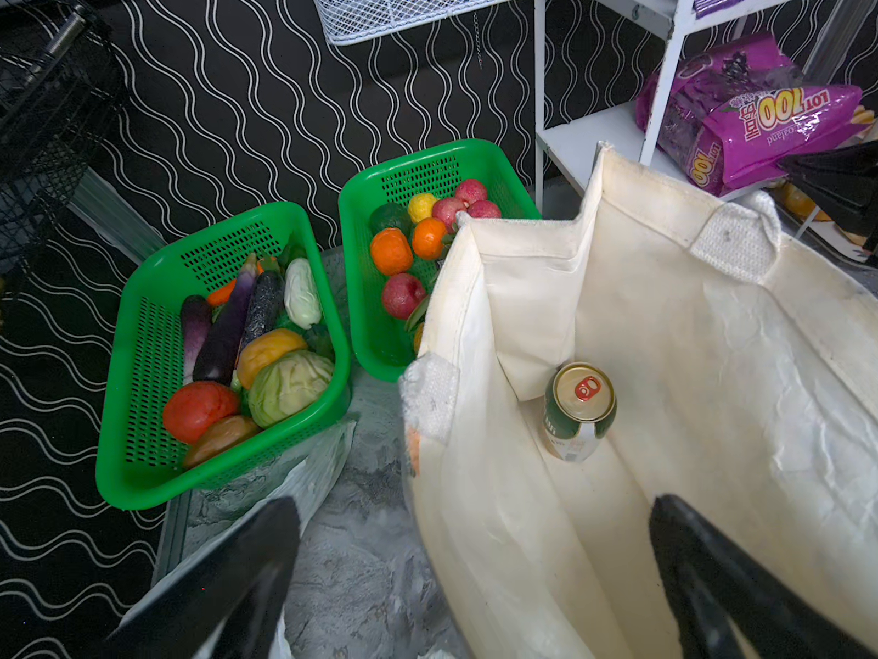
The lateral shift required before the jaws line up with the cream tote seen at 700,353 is 0.152 metres right.
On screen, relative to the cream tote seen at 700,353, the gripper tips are lower.
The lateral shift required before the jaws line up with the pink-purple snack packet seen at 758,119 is 0.280 metres right.
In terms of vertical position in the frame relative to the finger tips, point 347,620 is further down.
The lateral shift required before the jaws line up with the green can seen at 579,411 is 0.094 metres right.
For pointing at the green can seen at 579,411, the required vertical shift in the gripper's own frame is down.
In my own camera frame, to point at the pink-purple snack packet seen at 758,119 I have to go up.
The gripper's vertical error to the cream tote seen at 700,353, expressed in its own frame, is 0.047 metres down.
